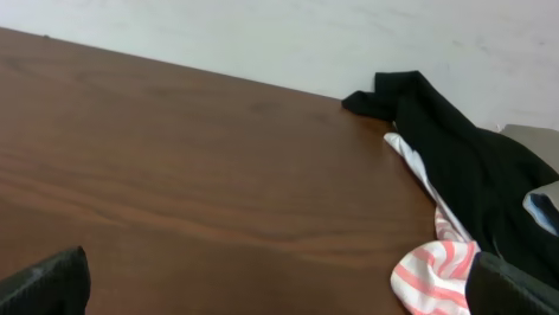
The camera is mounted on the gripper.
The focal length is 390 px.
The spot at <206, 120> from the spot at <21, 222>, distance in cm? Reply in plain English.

My estimate is 23.1 cm.

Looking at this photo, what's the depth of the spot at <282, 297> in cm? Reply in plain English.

Close to 29.1 cm.

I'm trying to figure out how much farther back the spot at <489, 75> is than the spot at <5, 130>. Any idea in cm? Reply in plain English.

22.2 cm more distance.

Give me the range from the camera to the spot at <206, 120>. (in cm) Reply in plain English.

The depth is 47.4 cm.

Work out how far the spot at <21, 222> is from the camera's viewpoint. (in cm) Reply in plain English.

It's about 29.2 cm away.

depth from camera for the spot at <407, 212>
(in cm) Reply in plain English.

It's about 41.2 cm away.

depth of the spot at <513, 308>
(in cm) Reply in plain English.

Somewhere near 7.9 cm.

